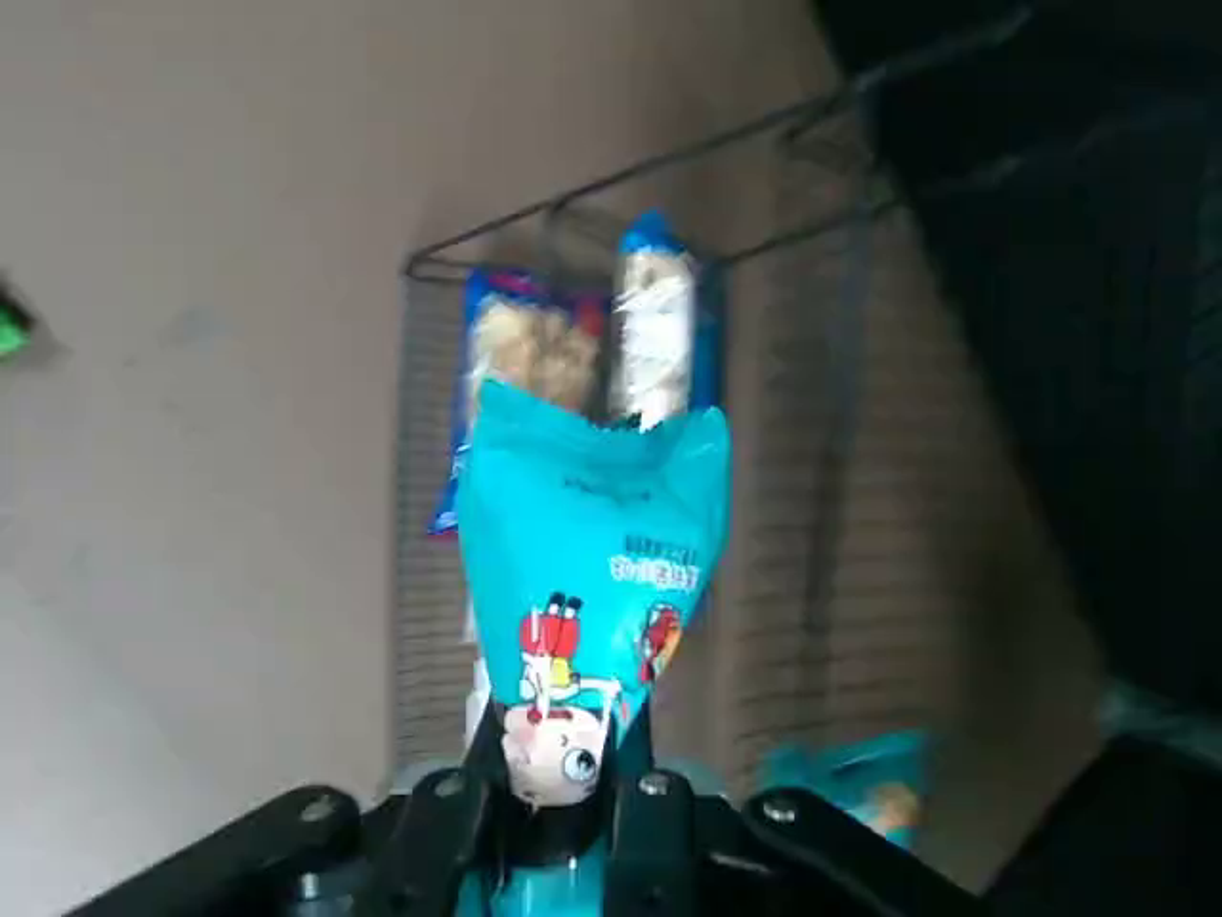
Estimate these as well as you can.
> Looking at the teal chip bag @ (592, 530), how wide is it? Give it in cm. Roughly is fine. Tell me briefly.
In reality, the teal chip bag @ (592, 530) is 4 centimetres wide.
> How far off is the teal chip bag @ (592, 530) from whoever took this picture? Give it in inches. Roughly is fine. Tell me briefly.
From the lens, the teal chip bag @ (592, 530) is about 5 inches away.
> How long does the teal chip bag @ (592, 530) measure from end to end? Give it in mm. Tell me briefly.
The longest visible dimension of the teal chip bag @ (592, 530) is 71 millimetres.
